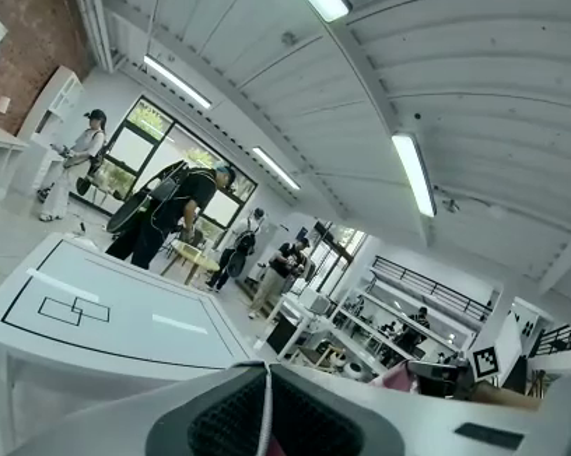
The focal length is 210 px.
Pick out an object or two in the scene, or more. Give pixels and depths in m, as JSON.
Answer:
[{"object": "table", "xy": [104, 315], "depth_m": 0.451}]

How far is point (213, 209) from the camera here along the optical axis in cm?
607.7

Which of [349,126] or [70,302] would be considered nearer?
[70,302]

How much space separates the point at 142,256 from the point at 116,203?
367.2cm

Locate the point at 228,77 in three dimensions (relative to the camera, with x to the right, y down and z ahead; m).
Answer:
(-0.835, -2.411, 3.034)

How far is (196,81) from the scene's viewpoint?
353.4 centimetres

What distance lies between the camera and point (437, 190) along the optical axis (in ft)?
9.094

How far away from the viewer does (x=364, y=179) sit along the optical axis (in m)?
3.745

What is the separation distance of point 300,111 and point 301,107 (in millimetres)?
103

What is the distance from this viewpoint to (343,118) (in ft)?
8.906

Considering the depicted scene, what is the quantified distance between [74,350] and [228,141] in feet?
19.249

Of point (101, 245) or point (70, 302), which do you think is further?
point (101, 245)

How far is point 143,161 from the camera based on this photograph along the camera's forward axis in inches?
184.17

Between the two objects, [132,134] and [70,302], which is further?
[132,134]

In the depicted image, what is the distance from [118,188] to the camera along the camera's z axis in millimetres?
4406

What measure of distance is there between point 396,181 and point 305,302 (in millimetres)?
2417

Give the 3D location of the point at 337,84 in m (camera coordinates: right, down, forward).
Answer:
(0.605, -1.635, 2.241)

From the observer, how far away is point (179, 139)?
16.660 feet
